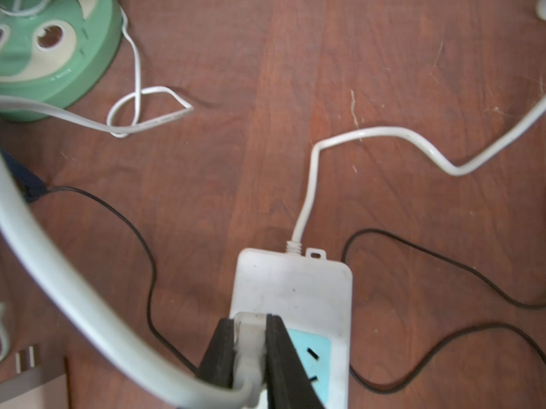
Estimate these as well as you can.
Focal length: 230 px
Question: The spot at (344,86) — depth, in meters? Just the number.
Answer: 0.226

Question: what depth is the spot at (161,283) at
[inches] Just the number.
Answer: 7.5

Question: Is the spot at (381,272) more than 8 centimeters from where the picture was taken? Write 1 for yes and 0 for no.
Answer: 1

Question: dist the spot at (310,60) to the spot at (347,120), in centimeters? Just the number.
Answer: 7.6

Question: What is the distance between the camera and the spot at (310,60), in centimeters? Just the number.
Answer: 23.8

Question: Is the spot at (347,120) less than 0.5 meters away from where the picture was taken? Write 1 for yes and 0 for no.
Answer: 1

